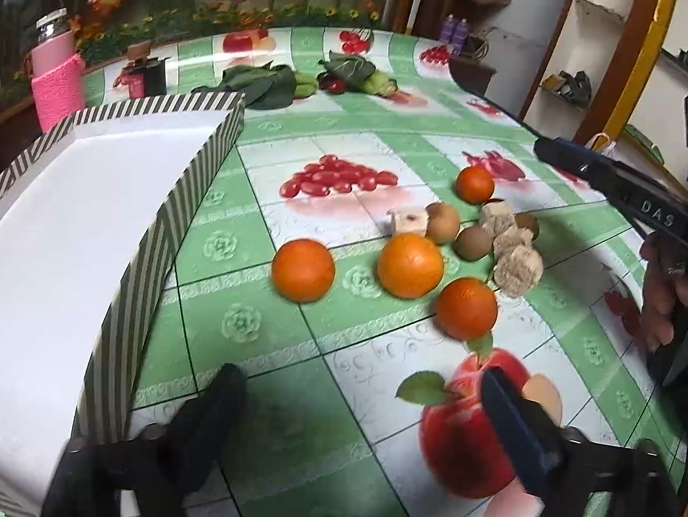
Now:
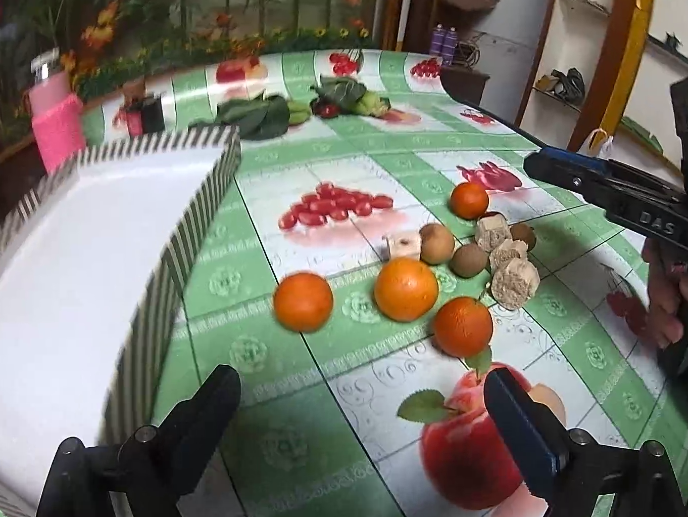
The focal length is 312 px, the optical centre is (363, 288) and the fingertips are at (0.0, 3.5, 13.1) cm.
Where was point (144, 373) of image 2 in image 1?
[130, 339]
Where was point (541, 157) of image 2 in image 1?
[551, 142]
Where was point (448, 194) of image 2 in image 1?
[453, 177]
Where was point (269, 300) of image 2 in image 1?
[266, 268]
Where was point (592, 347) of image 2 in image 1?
[589, 343]
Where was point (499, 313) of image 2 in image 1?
[501, 299]
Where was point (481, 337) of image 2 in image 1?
[486, 320]
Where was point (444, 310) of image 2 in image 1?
[448, 290]
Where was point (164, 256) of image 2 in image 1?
[161, 214]
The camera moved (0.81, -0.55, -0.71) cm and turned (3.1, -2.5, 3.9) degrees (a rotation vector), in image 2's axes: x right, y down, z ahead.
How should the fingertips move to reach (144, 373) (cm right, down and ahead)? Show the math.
Same point in image 1: (130, 339)
Lens distortion: too large to triangulate
Depth ≈ 11.2 cm
Right of the camera ≈ -9.9 cm
Down from the camera ≈ 3.8 cm
From the fingertips = (right, down, depth) - fingertips = (-9.9, 3.8, 11.2) - (0.0, 3.5, 13.1) = (-9.9, 0.3, -1.9) cm
Between the fingers? no
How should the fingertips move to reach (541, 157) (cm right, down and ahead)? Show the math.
Same point in image 1: (551, 142)
Lens distortion: too large to triangulate
Depth ≈ 16.3 cm
Right of the camera ≈ 11.5 cm
Down from the camera ≈ -8.4 cm
From the fingertips = (right, down, depth) - fingertips = (11.5, -8.4, 16.3) - (0.0, 3.5, 13.1) = (11.5, -11.9, 3.2) cm
Between the fingers? no
